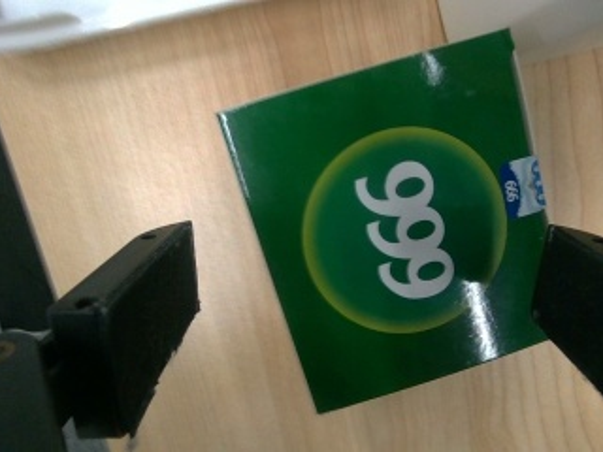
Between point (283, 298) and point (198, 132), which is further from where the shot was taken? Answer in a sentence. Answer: Point (198, 132) is the farther one.
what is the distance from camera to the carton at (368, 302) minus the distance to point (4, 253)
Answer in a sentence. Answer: My estimate is -11 cm.
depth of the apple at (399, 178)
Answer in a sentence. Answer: I don't see an apple.
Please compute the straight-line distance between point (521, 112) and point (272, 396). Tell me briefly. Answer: Looks like 16 cm.
